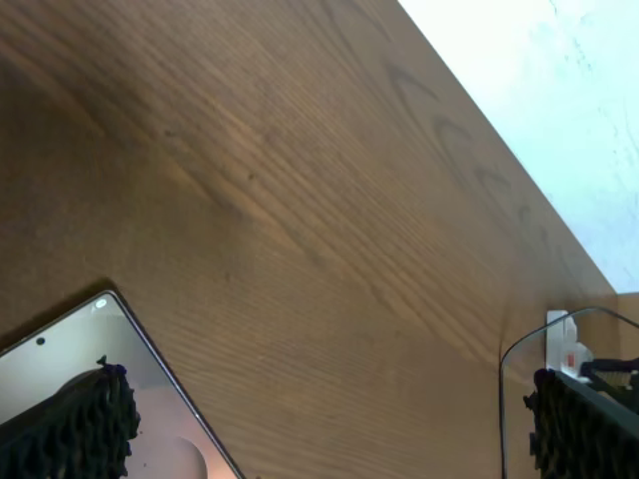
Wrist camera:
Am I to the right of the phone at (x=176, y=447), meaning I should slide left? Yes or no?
yes

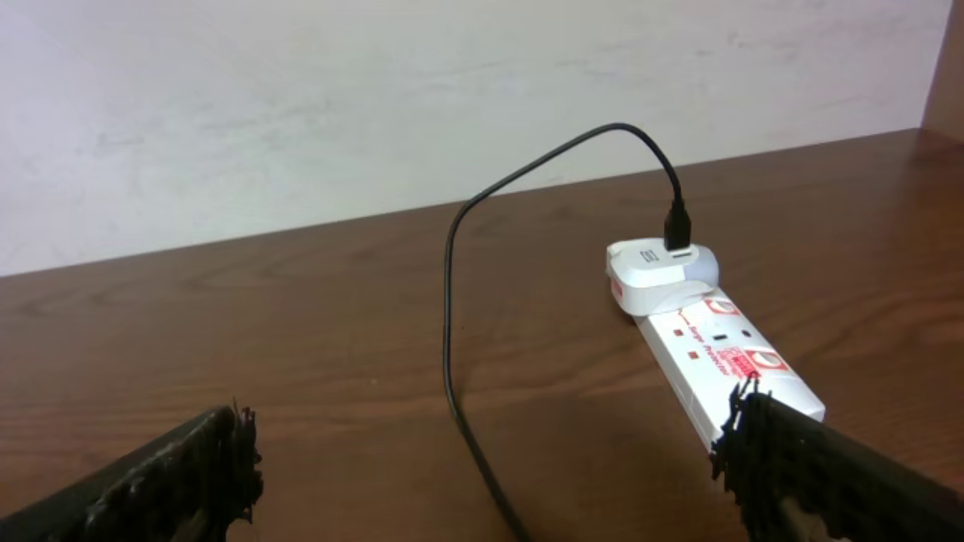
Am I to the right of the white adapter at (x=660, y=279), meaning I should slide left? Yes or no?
no

